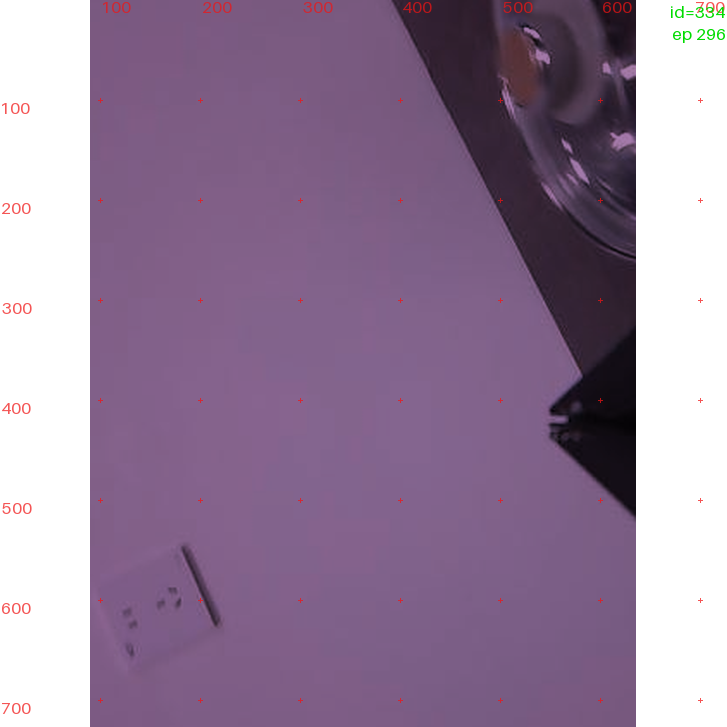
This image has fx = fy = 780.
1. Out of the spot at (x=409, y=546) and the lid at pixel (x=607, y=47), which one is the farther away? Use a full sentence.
Between the spot at (x=409, y=546) and the lid at pixel (x=607, y=47), the greater distance from the camera belongs to the spot at (x=409, y=546).
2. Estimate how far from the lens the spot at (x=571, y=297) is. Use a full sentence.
The range from the camera to the spot at (x=571, y=297) is 0.816 meters.
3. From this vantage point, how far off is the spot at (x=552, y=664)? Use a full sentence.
The z-distance from the camera to the spot at (x=552, y=664) is 0.790 meters.
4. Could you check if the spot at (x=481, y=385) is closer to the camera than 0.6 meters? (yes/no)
no
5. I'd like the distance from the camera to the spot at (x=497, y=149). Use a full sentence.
The camera is separated from the spot at (x=497, y=149) by 0.848 meters.
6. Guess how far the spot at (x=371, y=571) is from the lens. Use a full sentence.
The estimated depth of the spot at (x=371, y=571) from the camera is 0.795 meters.
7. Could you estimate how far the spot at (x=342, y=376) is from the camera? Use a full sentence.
Seen from the camera, the spot at (x=342, y=376) lies at a depth of 0.850 meters.
